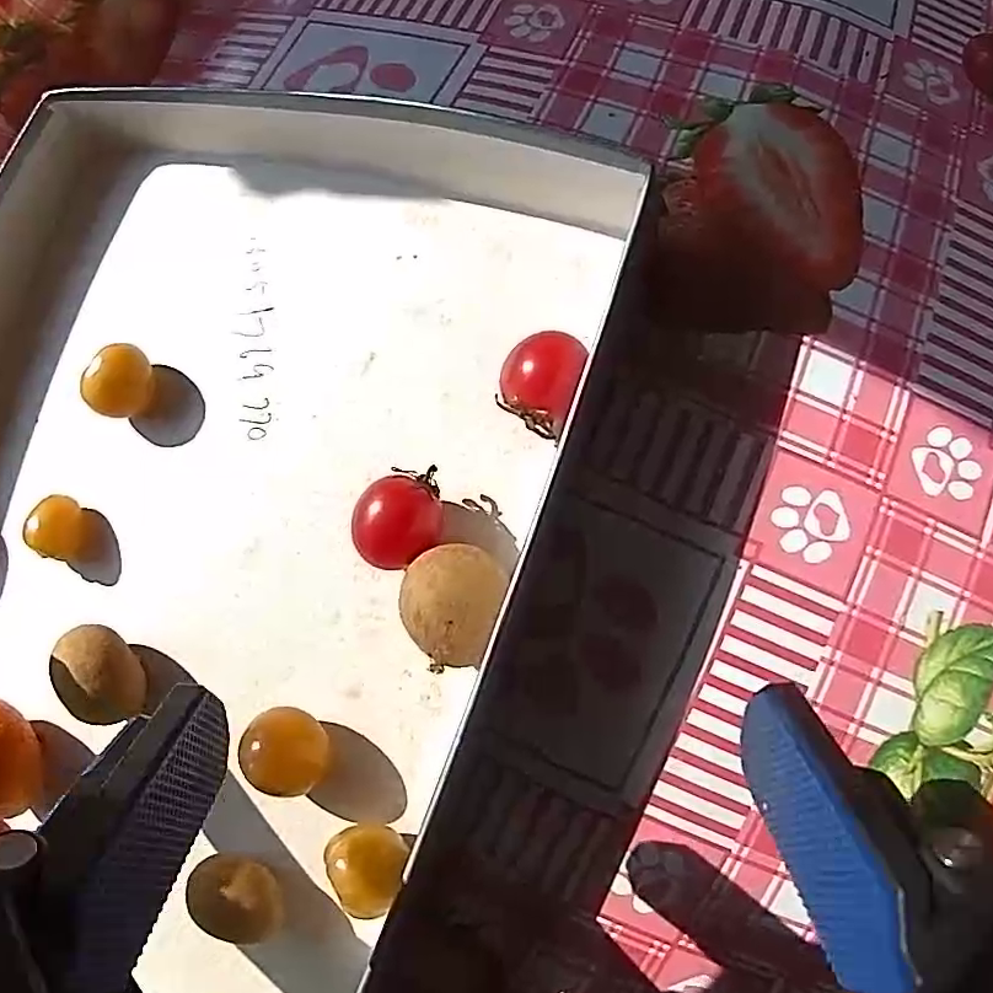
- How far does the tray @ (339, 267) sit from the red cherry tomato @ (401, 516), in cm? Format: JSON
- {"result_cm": 7.9}
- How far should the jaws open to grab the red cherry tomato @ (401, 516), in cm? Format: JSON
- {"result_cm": 2.1}
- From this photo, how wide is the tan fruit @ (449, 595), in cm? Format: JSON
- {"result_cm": 2.2}
